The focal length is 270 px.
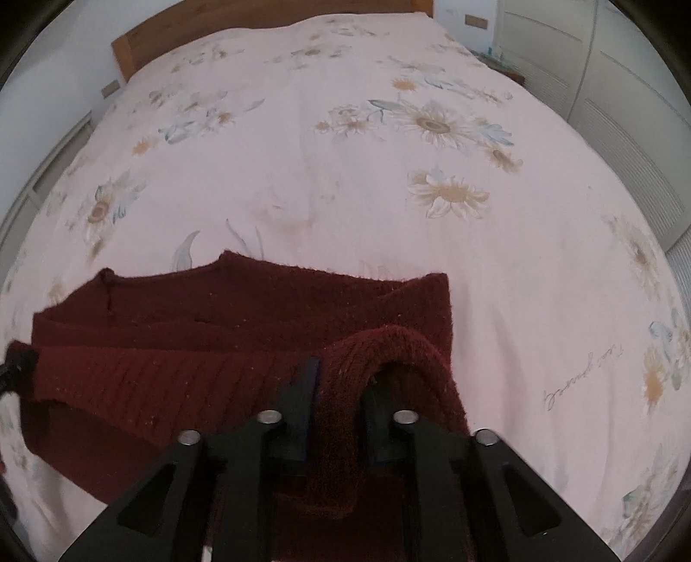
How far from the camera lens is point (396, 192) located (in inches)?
9.65

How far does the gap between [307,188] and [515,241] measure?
0.701 feet

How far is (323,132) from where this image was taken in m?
0.309

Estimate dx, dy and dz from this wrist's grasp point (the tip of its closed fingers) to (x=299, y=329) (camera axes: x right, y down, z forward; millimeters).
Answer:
(-28, -14, 41)

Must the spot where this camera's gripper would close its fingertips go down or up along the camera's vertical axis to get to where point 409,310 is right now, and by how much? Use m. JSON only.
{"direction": "up", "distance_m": 0.027}

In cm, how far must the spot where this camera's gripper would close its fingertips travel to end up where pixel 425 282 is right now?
7.7

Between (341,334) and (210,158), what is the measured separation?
318mm

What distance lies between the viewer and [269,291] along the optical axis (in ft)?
0.636

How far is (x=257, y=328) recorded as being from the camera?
17.7cm

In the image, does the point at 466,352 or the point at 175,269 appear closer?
the point at 466,352

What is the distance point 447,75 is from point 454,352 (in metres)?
0.662

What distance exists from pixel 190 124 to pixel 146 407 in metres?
0.537

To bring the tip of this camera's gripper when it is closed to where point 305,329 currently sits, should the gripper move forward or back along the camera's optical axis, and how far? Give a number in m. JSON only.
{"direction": "forward", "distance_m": 0.041}

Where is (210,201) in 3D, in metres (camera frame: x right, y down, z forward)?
(-0.148, -0.104, 0.262)

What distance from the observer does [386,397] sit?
3.59 inches

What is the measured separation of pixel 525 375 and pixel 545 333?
43 mm

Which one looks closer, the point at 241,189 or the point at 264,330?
the point at 264,330

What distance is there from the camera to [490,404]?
0.511 ft

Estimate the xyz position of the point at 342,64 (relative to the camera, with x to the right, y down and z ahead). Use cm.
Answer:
(0.3, -58.1, 49.1)

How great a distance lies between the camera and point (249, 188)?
265 millimetres

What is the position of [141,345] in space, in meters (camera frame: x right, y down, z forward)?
(-0.164, 0.042, 0.171)

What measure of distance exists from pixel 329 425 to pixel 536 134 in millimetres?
545

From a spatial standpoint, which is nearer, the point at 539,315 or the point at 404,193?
the point at 539,315

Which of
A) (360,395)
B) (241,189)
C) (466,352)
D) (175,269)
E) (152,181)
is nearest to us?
(360,395)

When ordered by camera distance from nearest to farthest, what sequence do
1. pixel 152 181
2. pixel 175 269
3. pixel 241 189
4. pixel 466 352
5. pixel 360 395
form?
pixel 360 395
pixel 466 352
pixel 175 269
pixel 241 189
pixel 152 181

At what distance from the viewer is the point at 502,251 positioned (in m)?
0.208

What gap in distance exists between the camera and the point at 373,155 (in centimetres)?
27.6
